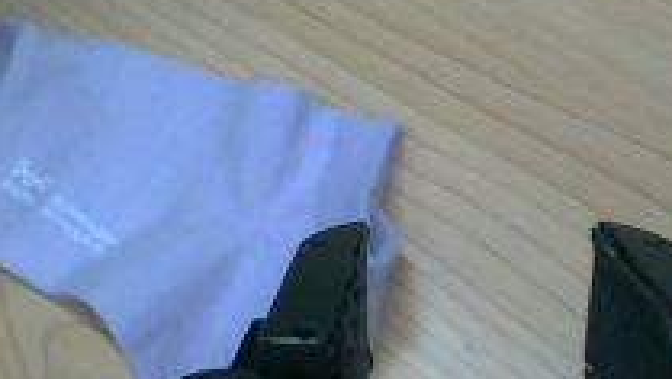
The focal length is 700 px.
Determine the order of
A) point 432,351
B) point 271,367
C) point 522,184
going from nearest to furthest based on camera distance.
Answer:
point 271,367 → point 432,351 → point 522,184

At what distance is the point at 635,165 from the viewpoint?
175mm

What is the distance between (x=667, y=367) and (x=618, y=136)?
122 millimetres

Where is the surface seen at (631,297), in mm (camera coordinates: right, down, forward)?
(37, 13, 82)

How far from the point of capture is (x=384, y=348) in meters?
0.164

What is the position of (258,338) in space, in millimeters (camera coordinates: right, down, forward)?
(-8, 16, 75)

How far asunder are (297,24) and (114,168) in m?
0.075

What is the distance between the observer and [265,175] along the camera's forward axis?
7.42 inches

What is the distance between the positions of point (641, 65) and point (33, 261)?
0.178m

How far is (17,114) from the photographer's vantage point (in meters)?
0.225

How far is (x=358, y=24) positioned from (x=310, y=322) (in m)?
0.168

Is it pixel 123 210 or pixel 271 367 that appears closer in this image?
pixel 271 367

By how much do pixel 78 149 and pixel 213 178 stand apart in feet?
0.160

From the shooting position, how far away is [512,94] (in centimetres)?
19.8

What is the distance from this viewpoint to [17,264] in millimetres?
201

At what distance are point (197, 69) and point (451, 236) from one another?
105 millimetres

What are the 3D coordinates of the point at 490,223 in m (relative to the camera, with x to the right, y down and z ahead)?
(0.040, 0.009, 0.176)

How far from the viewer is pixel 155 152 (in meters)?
0.214

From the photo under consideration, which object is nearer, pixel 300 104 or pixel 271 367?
pixel 271 367

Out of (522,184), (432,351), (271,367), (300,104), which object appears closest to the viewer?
(271,367)

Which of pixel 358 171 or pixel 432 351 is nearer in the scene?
pixel 432 351

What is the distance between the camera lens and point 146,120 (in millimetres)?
223

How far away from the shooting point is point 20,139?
0.716 ft
